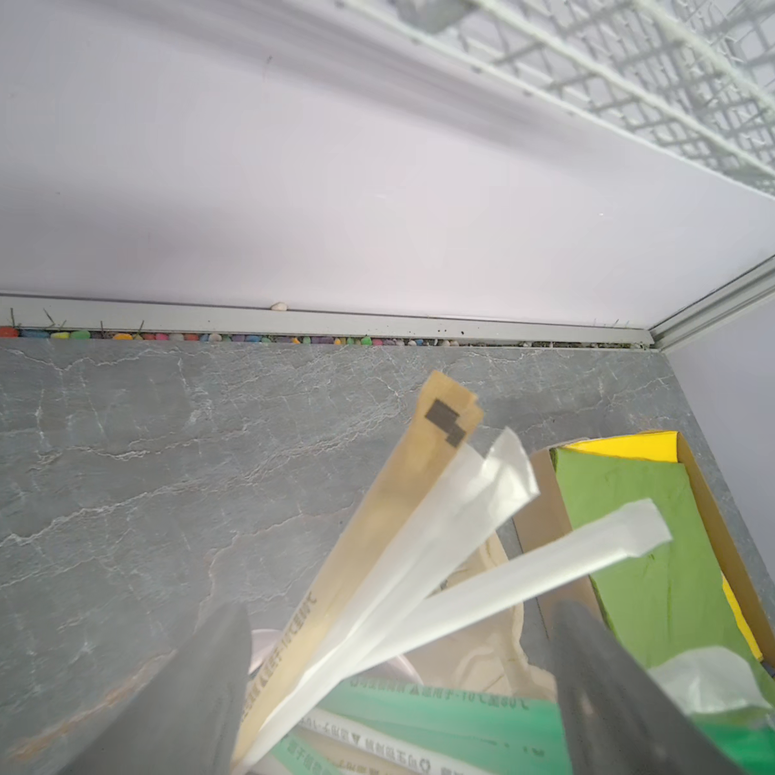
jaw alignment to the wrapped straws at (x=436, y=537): Right by 12 mm / up by 3 mm
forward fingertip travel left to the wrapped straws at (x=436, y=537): 23 mm
